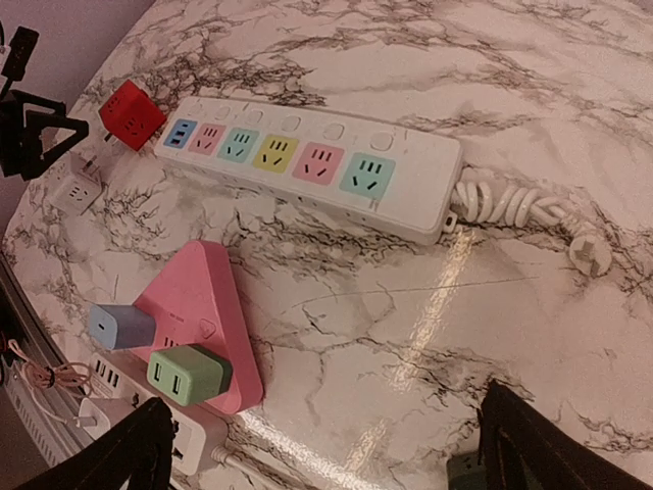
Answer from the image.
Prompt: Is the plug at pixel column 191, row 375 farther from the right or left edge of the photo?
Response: right

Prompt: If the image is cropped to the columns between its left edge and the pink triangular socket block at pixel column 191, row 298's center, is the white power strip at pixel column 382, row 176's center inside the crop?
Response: no

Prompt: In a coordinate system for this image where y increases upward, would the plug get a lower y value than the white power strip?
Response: yes

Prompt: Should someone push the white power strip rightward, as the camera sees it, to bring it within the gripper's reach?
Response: no

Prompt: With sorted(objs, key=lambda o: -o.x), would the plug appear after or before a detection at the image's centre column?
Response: after

